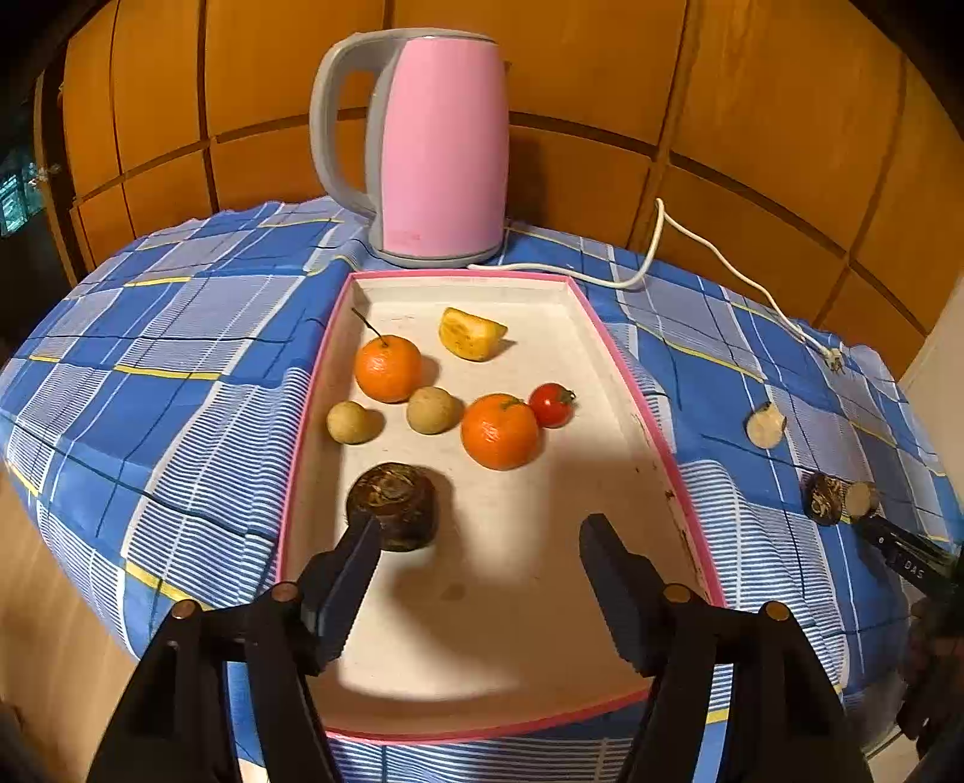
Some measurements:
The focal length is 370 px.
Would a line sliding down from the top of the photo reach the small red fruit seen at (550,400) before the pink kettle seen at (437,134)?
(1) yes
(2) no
2
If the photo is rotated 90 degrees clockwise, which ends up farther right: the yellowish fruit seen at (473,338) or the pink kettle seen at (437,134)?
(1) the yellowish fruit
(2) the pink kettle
2
